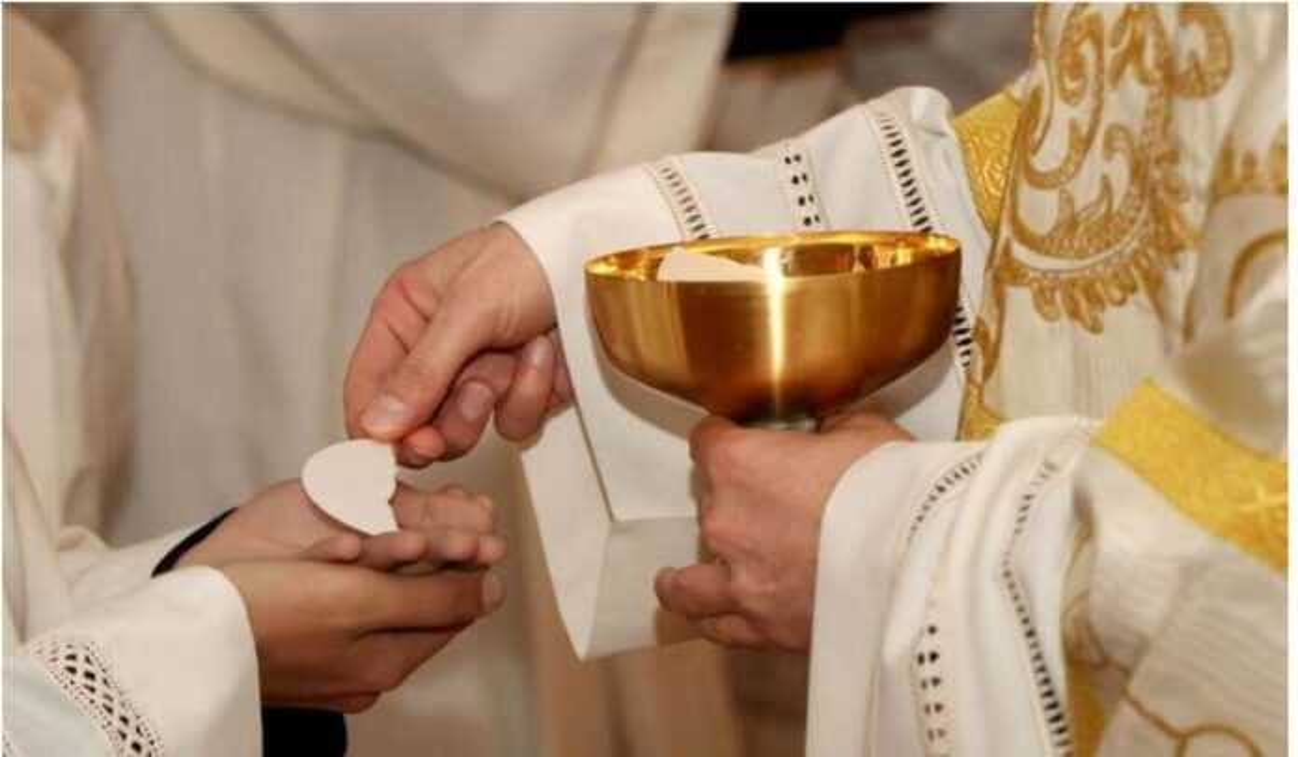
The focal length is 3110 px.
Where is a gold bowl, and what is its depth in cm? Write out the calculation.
Pixel: (780, 321)
Endpoints: (601, 336), (955, 299)
Size in pixels = sqrt((955 - 601)^2 + (336 - 299)^2) = 356 px
Real size ≈ 14.8 cm
Distance = focal length * real size / size in pixels = 3110 * 14.8 / 356 = 129.3 cm
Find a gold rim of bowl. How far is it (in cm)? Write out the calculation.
Pixel: (780, 245)
Endpoints: (586, 267), (959, 245)
Size in pixels = sqrt((959 - 586)^2 + (267 - 245)^2) = 374 px
Real size ≈ 16.5 cm
Distance = focal length * real size / size in pixels = 3110 * 16.5 / 374 = 137.2 cm
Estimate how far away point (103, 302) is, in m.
1.790
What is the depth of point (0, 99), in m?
1.675
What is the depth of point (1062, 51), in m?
1.345
